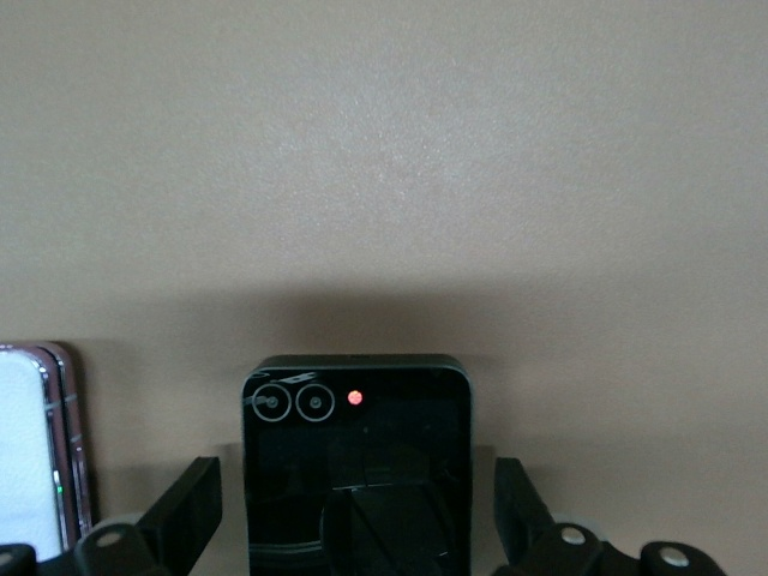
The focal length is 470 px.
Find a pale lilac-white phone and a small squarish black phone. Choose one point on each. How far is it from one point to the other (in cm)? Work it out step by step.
Pale lilac-white phone: pixel (43, 477), depth ≈ 14.1 cm
Small squarish black phone: pixel (358, 441), depth ≈ 14.0 cm
Offset across the image ≈ 9.7 cm
Depth offset = 14.1 − 14.0 = 0.1 cm
Straight-line distance = √(offset across the image² + depth offset²) = √(9.7² + 0.1²) = 9.7 cm
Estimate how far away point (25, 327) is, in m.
0.153
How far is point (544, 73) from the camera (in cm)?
14.5
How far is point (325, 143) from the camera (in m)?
0.147
